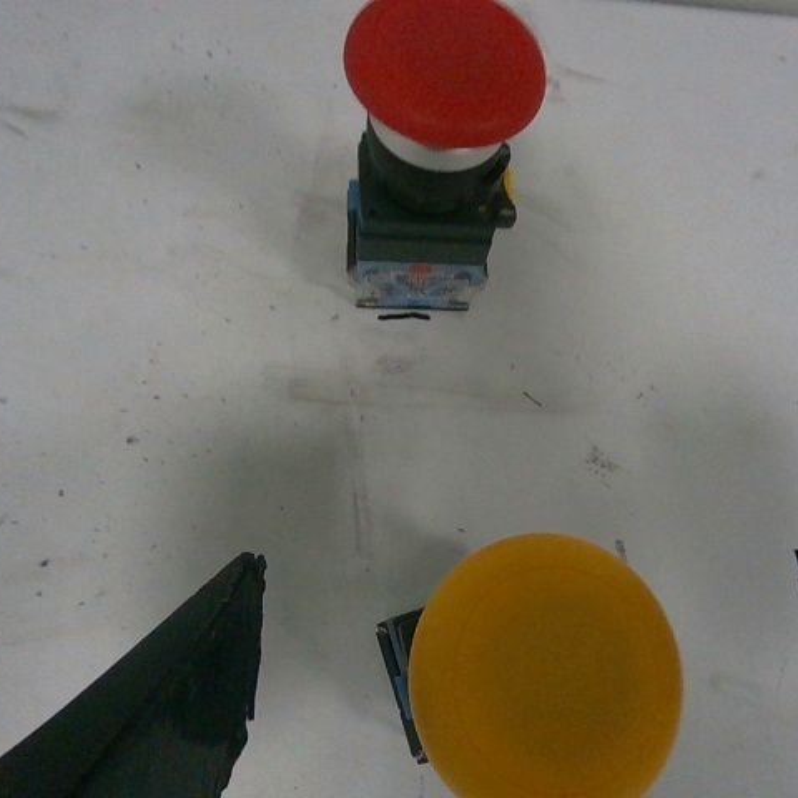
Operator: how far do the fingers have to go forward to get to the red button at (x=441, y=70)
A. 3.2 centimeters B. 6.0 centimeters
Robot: B
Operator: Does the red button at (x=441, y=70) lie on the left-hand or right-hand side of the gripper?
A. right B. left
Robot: B
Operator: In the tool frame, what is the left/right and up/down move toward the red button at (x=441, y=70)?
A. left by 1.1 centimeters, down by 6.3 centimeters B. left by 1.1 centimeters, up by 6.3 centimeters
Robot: B
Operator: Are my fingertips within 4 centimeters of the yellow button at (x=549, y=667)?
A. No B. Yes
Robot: B
